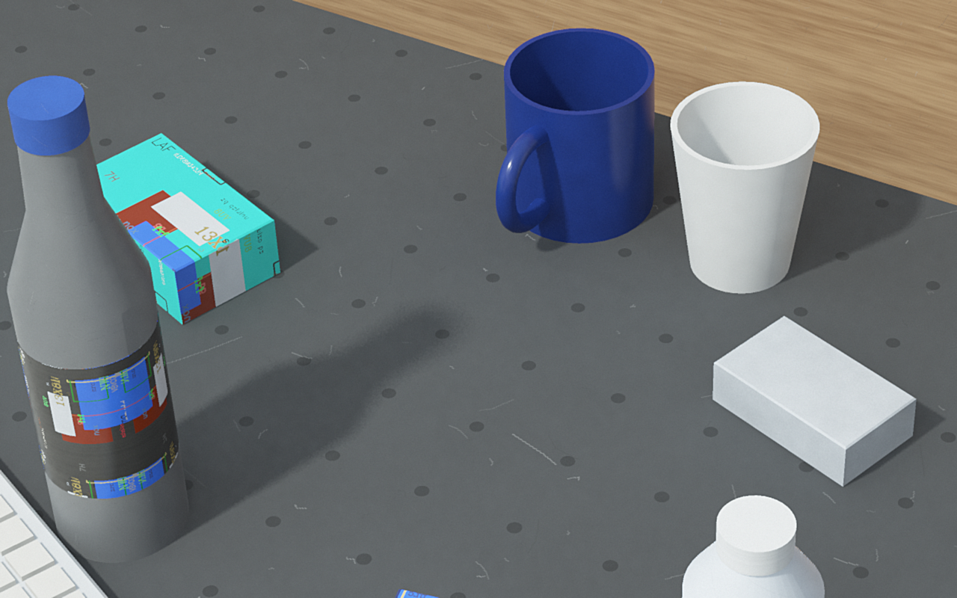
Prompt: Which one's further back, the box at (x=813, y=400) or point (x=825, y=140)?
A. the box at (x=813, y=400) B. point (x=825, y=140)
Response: B

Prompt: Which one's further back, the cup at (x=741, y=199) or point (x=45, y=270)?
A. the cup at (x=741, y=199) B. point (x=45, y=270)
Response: A

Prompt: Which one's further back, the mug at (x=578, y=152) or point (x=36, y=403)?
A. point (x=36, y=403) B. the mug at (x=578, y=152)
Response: B

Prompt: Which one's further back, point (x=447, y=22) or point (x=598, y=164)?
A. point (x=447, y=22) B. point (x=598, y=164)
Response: A

